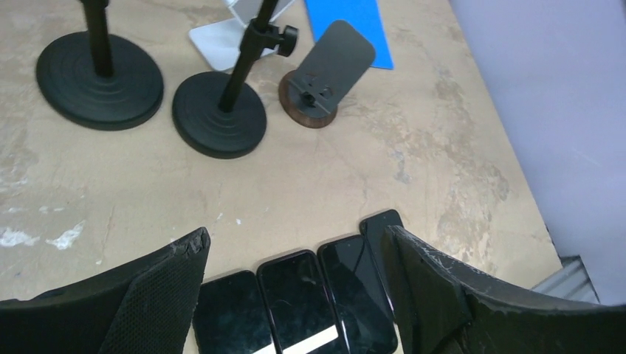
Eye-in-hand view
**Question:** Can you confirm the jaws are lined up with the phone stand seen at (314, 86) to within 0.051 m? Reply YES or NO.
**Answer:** NO

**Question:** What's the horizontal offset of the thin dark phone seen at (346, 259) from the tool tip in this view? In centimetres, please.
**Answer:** Right 4.4 cm

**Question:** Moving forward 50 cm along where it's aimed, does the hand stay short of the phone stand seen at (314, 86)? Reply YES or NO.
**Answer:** NO

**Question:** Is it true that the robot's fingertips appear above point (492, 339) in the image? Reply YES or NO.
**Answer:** YES

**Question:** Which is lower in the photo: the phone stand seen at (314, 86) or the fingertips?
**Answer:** The fingertips

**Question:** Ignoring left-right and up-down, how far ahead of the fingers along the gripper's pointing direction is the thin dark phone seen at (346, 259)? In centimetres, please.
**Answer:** 11.3 cm

